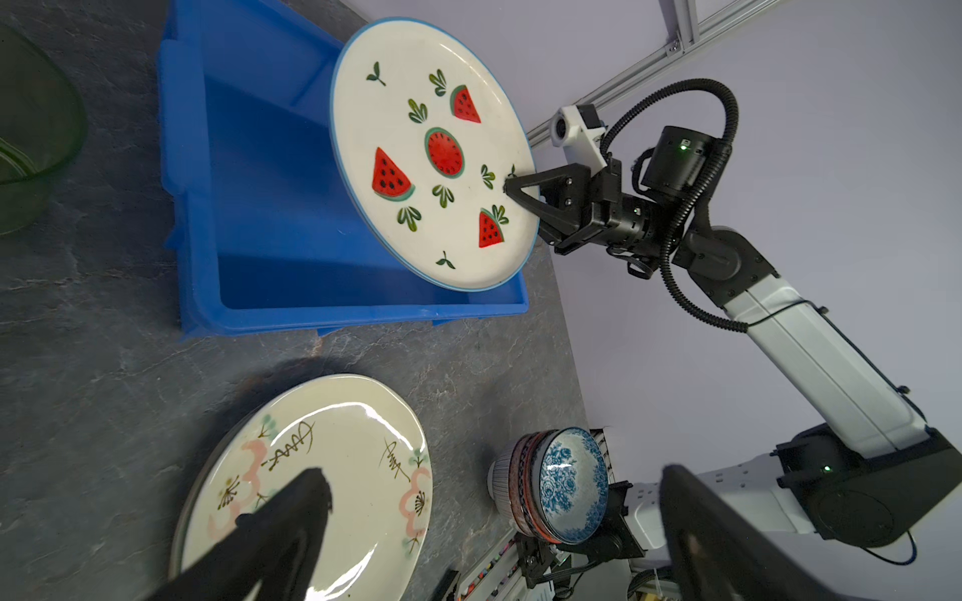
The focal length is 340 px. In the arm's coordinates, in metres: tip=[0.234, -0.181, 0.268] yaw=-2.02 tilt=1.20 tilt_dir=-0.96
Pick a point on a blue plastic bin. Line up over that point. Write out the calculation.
Blue plastic bin: pixel (282, 259)
Spot straight below the gripper: (205, 490)
Gap right in the picture ~ 0.009 m
Gap up in the picture ~ 0.177 m
Picture right, in the arm's axes = (cos(yaw), sin(yaw)) = (cos(-2.02), sin(-2.02)) = (-0.434, -0.901)
Picture up, in the arm's axes = (-sin(yaw), cos(yaw)) = (0.901, -0.434)
Move = gap right * picture right + gap up * picture up = 0.009 * (-0.434, -0.901) + 0.177 * (0.901, -0.434) = (0.156, -0.085) m
Target = tip + move = (0.234, -0.181) + (0.156, -0.085) = (0.390, -0.266) m
Length of the move = sqrt(0.156**2 + (-0.085)**2) = 0.178 m
Lined up before the move (within 0.02 m)? 0.178 >= 0.02, so no
